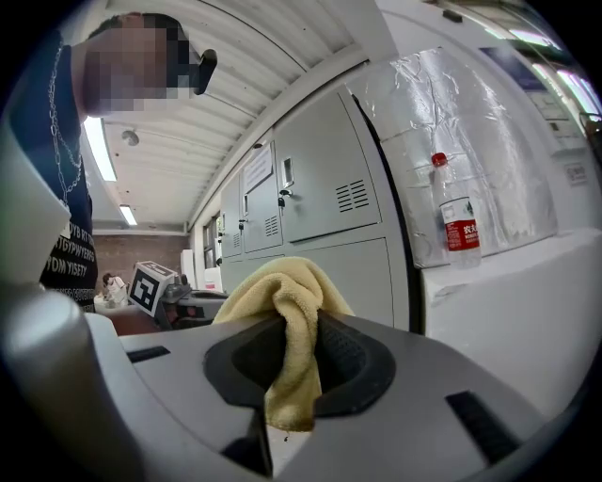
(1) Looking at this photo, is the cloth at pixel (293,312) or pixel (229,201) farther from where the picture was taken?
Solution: pixel (229,201)
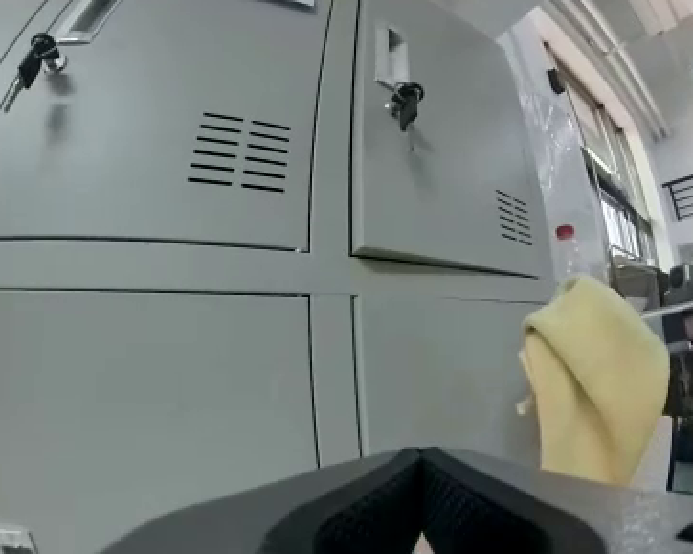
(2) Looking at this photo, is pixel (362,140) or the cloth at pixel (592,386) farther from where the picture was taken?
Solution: pixel (362,140)
